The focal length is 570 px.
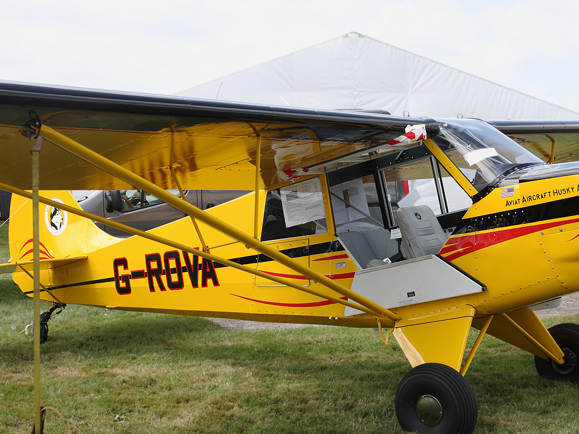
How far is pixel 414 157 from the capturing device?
4890 millimetres

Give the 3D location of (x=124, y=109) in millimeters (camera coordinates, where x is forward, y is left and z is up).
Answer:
(3360, 943, 614)

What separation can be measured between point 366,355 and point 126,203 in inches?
330

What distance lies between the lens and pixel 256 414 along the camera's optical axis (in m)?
4.74

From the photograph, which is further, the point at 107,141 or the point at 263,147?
the point at 263,147

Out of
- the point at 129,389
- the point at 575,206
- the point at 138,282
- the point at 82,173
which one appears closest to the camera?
the point at 575,206

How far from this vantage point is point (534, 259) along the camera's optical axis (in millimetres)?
4006

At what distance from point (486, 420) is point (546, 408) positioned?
57 centimetres

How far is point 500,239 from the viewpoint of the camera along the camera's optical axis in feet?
13.6

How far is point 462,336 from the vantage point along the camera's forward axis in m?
4.25

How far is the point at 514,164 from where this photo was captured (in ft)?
14.3

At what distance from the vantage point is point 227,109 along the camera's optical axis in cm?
370

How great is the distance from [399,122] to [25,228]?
5906 millimetres

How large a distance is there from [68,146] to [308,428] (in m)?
2.67

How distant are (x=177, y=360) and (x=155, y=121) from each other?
12.4 feet

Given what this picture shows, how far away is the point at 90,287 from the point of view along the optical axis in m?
7.18

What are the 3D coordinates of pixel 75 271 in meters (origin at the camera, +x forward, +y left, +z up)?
(7.42, 2.73, -0.70)

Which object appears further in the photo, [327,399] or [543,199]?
[327,399]

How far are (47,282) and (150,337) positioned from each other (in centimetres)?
153

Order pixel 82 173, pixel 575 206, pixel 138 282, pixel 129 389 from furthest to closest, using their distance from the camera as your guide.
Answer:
1. pixel 138 282
2. pixel 129 389
3. pixel 82 173
4. pixel 575 206

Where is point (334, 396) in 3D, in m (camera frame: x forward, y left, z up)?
(5.08, -0.41, -1.64)

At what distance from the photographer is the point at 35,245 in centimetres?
310
